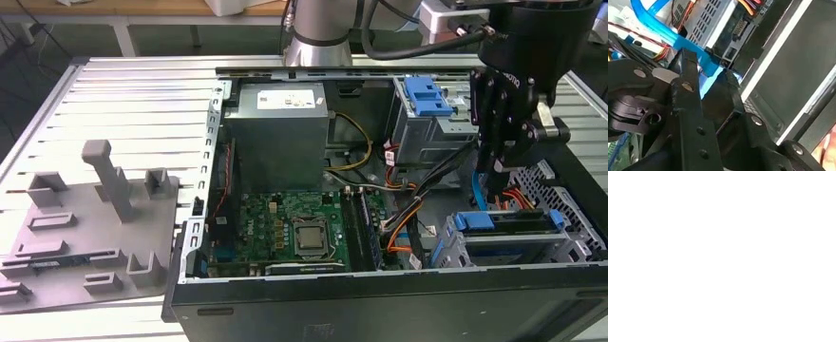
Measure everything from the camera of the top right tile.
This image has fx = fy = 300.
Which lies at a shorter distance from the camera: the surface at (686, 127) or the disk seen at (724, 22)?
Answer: the surface at (686, 127)
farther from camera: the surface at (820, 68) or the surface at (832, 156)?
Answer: the surface at (832, 156)
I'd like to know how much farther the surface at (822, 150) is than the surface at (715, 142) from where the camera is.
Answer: 39.0 cm
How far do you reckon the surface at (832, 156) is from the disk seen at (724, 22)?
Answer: 35.2 cm
